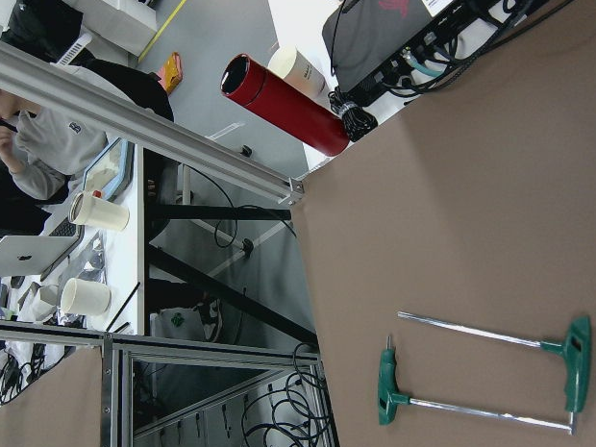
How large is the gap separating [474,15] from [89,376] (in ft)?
3.344

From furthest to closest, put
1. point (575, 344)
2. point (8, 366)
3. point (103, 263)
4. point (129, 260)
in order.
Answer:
point (8, 366) → point (103, 263) → point (129, 260) → point (575, 344)

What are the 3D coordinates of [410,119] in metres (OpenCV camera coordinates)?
(0.146, -0.134, 0.578)

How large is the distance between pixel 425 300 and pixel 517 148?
0.620ft

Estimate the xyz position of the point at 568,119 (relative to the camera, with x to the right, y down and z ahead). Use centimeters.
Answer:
(26.8, -10.3, 43.9)

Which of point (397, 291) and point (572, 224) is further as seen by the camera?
point (397, 291)

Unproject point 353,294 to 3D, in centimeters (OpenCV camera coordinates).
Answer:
(7.0, 9.0, 56.5)

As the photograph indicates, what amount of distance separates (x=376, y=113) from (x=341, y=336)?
1.123 feet

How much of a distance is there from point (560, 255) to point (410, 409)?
21.6 cm

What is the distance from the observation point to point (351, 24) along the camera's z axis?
678 mm

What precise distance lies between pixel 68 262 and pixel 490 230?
1.387 meters

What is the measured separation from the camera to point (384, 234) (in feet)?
1.831

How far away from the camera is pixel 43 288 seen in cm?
141.9

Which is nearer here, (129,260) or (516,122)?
(516,122)

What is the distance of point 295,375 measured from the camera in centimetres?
150.8

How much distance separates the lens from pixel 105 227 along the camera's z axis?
1.233 metres

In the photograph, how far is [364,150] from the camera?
24.42 inches

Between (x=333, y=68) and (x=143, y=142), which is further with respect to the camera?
(x=333, y=68)

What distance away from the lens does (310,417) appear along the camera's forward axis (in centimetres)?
140.6

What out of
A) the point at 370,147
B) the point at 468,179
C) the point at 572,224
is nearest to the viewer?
the point at 572,224

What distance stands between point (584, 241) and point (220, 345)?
99.9cm

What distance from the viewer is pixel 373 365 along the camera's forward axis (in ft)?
1.695

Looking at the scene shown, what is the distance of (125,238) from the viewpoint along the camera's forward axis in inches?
48.82
